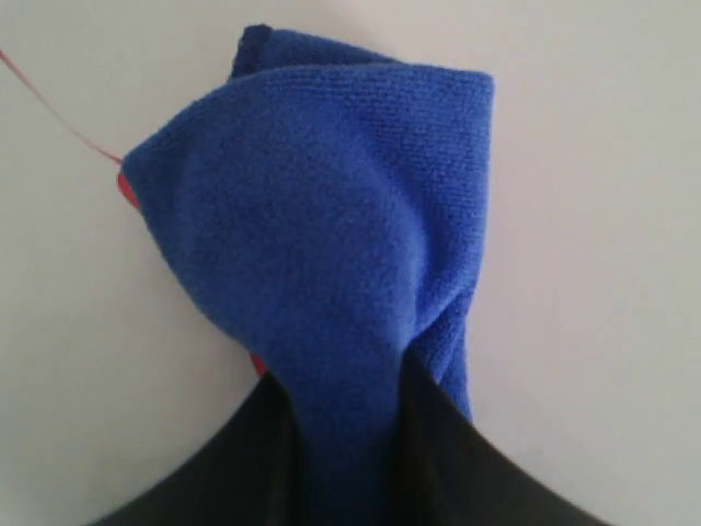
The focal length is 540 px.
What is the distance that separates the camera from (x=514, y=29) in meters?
0.16

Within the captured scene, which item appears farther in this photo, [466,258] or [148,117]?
[148,117]

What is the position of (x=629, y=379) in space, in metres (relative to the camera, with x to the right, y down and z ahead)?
(0.072, 0.036, 0.140)

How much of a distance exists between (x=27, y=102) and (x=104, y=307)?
0.06 meters

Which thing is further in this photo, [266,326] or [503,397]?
[503,397]

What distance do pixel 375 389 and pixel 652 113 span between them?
122 mm

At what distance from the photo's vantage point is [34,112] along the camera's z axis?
0.480 feet

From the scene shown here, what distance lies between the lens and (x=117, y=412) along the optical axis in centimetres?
13.3

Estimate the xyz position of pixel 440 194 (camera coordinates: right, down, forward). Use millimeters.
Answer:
(18, -9, 106)

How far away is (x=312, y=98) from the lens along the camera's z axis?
3.90 inches

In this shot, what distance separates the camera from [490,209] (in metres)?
0.15

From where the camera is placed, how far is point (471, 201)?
0.358 ft

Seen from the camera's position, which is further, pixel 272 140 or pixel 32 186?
pixel 32 186

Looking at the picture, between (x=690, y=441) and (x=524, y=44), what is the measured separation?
0.12 metres

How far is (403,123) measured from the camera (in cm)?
10.0

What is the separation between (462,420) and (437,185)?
0.04m

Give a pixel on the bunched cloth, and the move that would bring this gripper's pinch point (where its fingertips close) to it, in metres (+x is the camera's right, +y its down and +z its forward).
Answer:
(330, 252), offset (-0.003, -0.030, -0.027)

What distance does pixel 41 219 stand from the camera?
0.462ft
